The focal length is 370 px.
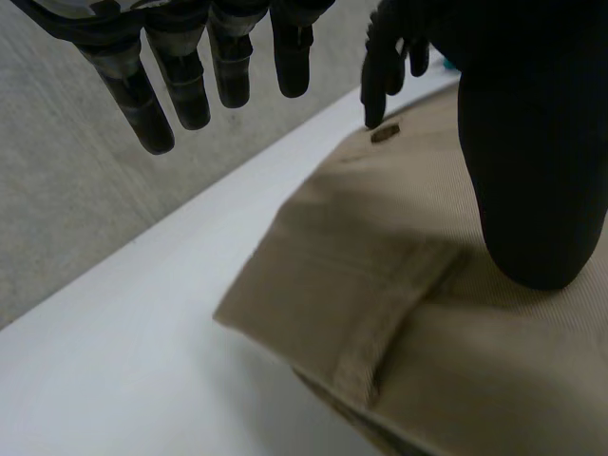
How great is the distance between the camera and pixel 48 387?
12.16 inches

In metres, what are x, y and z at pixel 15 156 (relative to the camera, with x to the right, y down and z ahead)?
(-0.378, -0.098, 0.482)

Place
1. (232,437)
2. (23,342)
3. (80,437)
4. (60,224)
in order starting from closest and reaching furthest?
(232,437) → (80,437) → (23,342) → (60,224)

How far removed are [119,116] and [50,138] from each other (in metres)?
0.094

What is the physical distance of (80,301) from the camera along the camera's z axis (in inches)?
17.82

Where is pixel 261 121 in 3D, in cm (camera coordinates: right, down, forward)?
(-7.9, -20.1, 68.0)

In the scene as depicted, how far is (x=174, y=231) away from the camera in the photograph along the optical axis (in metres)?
0.515

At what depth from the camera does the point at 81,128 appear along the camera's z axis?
0.520 metres

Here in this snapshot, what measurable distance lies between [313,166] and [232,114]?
0.251 metres

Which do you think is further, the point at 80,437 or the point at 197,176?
the point at 197,176

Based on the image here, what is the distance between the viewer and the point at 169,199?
0.606 m

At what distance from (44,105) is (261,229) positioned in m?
0.362

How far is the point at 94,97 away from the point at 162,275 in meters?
0.304

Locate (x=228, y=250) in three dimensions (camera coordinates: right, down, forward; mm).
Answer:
(-77, 19, 377)

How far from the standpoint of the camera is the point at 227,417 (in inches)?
7.88

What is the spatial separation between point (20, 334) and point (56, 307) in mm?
47

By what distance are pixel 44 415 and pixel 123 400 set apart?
8.0cm

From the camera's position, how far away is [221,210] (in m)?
0.494

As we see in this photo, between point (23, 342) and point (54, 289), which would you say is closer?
point (23, 342)

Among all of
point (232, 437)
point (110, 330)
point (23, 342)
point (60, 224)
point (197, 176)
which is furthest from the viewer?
point (197, 176)

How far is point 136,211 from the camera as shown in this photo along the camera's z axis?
1.899 feet

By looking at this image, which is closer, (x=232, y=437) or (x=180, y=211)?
(x=232, y=437)

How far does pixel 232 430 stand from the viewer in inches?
7.55
